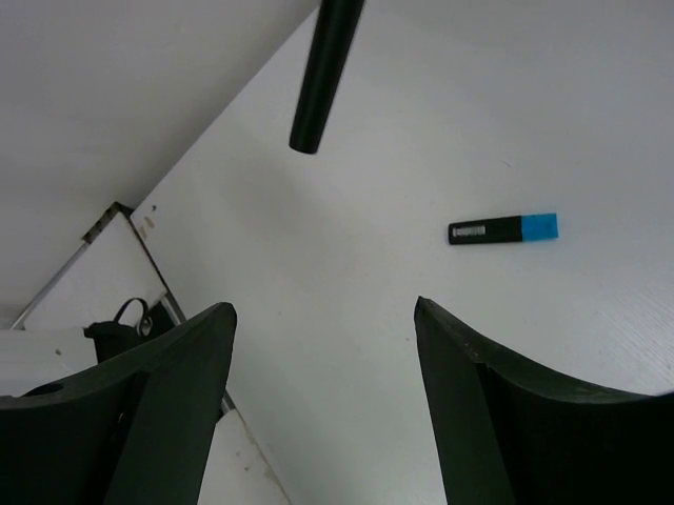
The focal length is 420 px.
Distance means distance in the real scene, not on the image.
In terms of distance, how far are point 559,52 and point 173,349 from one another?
51.3 cm

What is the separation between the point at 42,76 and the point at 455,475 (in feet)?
2.115

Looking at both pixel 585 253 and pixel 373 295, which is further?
pixel 373 295

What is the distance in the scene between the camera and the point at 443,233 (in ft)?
1.492

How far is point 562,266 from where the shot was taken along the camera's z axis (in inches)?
15.62

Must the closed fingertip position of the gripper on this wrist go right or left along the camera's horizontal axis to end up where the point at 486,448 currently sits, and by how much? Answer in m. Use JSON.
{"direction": "right", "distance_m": 0.033}

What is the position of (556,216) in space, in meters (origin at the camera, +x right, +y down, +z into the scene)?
(0.210, -0.038, 0.398)

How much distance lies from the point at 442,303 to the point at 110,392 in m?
0.395

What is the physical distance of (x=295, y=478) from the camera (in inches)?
17.95

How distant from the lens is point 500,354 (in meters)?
0.093

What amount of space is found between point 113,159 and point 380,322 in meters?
0.495

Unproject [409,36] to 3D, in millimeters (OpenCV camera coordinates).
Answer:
(91, -286, 539)

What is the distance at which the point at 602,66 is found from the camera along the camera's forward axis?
1.402ft

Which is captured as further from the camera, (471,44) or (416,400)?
(471,44)

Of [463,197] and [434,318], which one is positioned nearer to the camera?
[434,318]

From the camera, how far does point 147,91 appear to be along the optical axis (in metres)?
0.608

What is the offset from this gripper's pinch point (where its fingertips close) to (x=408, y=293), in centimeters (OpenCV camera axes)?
(8.0, 2.2, 30.6)

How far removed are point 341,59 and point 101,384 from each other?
125mm

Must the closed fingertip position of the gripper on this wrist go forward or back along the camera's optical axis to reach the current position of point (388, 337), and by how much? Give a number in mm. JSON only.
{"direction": "forward", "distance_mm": 303}

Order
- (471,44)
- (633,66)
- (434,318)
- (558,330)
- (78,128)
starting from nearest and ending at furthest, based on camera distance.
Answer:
(434,318) → (558,330) → (633,66) → (471,44) → (78,128)

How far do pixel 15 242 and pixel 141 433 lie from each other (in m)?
0.739

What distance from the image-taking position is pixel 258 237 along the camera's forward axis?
0.560m

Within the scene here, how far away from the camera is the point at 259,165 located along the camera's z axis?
59.0 centimetres

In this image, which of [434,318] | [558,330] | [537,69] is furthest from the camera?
[537,69]

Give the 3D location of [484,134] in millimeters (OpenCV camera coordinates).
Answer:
(163, -136, 463)

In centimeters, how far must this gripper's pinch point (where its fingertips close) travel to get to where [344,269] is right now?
34.5

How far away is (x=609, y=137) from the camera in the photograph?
0.408 metres
